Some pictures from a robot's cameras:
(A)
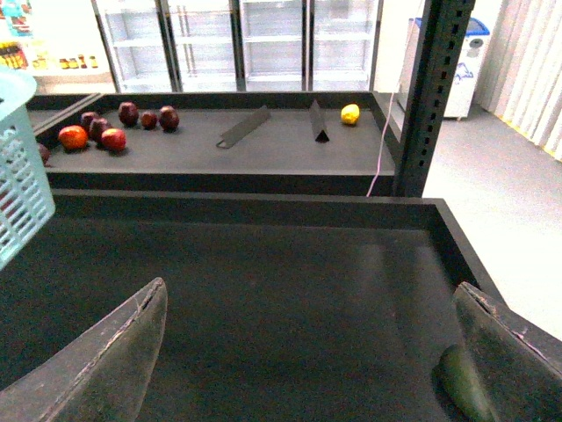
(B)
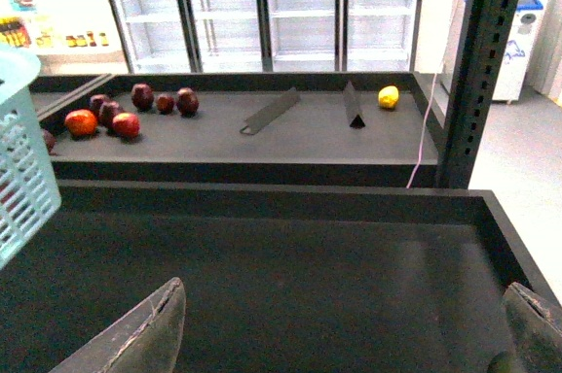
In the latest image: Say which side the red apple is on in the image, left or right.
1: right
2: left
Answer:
2
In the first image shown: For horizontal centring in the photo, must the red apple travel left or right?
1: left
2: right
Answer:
2
